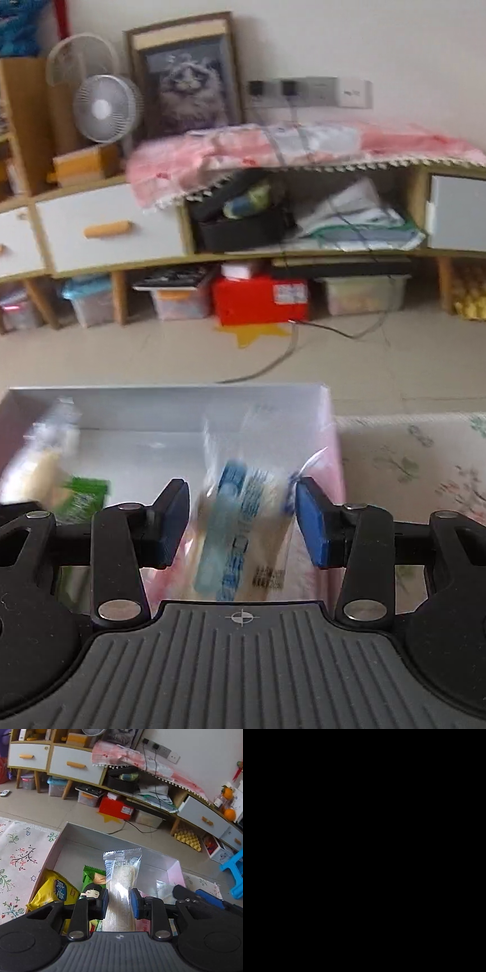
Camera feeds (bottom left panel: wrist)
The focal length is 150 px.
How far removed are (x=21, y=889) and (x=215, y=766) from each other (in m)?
1.37

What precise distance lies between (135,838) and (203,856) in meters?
0.65

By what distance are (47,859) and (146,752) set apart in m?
1.03

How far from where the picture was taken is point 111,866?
164 millimetres

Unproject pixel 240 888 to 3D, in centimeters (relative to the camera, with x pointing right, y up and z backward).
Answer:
(97.7, -29.2, -86.5)

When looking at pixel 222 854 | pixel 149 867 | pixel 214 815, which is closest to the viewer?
pixel 149 867

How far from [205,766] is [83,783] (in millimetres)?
951

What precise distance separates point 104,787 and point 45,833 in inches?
27.50

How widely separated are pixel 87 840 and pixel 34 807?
75.7 cm

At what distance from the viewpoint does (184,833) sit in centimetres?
115.8

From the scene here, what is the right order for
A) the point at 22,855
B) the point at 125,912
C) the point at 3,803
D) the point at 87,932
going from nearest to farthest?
1. the point at 87,932
2. the point at 125,912
3. the point at 22,855
4. the point at 3,803

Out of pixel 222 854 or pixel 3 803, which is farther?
pixel 222 854

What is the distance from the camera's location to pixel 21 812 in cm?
72.2

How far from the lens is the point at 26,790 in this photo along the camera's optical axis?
88.4 cm

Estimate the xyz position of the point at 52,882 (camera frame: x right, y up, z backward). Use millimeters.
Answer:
(-88, -39, -167)

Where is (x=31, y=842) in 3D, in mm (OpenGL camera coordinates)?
(-170, 18, -240)

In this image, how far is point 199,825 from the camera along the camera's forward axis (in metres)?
0.95

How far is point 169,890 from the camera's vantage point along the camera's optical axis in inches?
9.85

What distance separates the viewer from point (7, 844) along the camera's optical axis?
0.700 ft

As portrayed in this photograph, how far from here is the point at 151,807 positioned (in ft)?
3.06

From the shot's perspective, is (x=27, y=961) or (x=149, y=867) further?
(x=149, y=867)

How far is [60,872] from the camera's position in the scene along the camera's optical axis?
0.23 meters

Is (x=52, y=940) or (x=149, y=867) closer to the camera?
(x=52, y=940)
